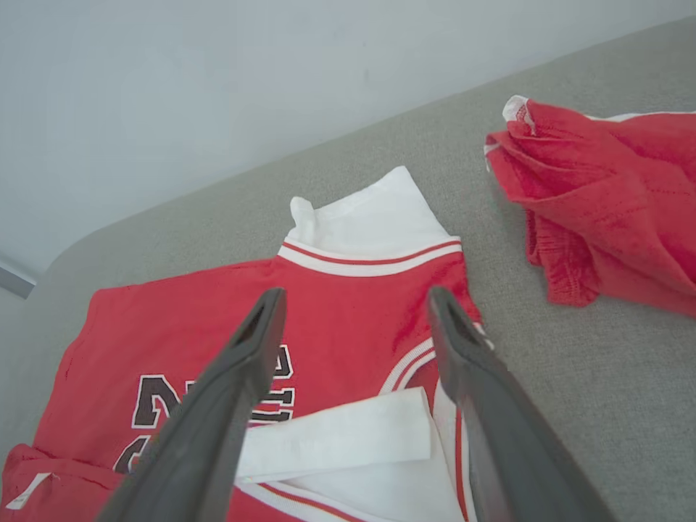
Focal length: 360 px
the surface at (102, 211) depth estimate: 31 inches
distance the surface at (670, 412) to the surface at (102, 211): 38 inches
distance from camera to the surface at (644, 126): 8 inches
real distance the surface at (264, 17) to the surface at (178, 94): 8 inches
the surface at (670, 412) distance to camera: 7 inches
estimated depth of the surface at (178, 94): 23 inches
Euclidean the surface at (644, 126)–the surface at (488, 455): 10 inches
